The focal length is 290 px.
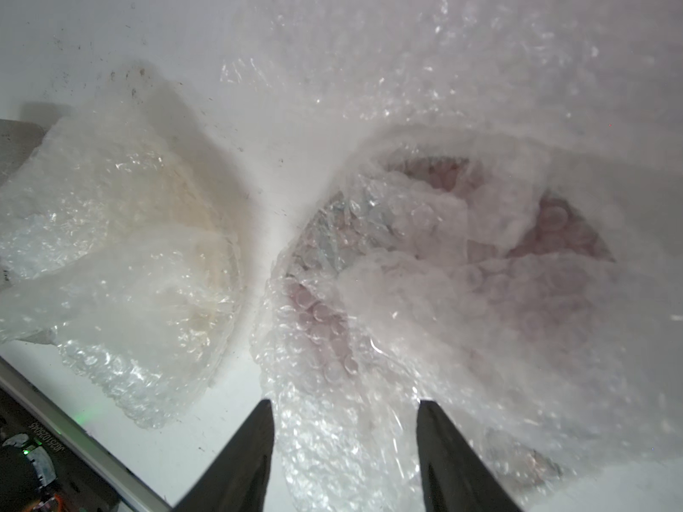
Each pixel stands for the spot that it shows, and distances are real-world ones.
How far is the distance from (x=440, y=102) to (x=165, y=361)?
7.63 inches

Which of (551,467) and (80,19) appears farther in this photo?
(80,19)

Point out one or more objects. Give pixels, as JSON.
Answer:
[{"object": "dark red plate", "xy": [559, 229]}, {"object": "bubble wrap", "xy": [373, 310]}]

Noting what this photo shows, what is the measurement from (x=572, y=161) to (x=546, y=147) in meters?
0.012

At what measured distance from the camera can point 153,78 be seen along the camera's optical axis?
0.183 m

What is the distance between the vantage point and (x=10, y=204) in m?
0.160

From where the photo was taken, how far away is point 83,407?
0.262m

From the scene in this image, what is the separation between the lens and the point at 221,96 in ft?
0.557

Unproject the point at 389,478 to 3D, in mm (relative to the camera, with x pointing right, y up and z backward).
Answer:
(22, -94, -131)

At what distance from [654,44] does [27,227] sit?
312 mm

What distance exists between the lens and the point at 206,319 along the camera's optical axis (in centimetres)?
16.9

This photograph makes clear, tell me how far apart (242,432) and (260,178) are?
12.8 centimetres

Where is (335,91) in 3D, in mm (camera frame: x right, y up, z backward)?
(-3, 80, -150)

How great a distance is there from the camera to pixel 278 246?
17.2cm

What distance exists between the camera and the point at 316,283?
0.461 ft

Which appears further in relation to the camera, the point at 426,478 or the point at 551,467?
the point at 551,467

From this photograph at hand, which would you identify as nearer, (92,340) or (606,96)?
(606,96)

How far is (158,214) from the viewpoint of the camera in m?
0.158
